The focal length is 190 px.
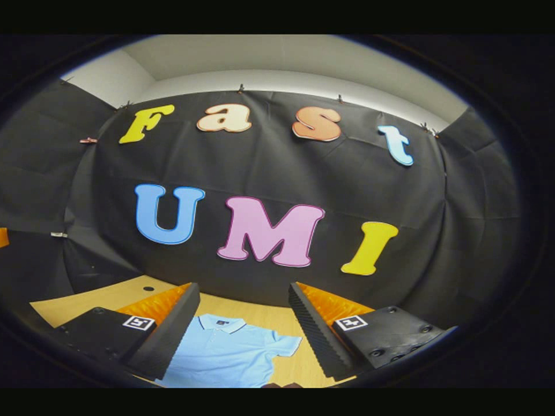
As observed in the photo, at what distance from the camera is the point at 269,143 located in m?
0.672

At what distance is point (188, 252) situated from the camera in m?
0.687

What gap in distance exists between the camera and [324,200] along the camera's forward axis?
0.678m

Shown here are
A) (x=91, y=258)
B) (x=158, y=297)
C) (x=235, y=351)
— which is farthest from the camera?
(x=91, y=258)

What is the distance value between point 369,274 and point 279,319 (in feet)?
1.594

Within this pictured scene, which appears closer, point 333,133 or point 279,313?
point 333,133

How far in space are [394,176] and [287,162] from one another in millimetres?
475

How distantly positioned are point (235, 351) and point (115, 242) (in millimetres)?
779

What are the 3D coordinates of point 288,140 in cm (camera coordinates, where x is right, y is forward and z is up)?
(5.0, 68.0, 29.7)

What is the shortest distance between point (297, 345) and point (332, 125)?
1.015 meters

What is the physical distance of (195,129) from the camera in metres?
0.672

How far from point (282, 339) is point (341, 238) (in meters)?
0.519

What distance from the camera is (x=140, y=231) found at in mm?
648

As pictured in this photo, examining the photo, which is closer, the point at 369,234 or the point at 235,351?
the point at 235,351

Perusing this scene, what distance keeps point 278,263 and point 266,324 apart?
357mm

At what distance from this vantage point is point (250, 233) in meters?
0.682

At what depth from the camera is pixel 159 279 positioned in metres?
0.761

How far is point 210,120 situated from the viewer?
2.264 feet

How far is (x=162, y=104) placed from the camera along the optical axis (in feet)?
2.251

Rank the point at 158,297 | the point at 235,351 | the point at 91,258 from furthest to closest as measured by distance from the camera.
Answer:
the point at 91,258 → the point at 235,351 → the point at 158,297

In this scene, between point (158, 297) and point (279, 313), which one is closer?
point (158, 297)

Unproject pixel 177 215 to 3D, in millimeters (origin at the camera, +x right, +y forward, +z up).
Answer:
(-403, 667, -32)

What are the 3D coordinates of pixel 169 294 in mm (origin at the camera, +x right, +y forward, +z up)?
(-73, 99, -69)
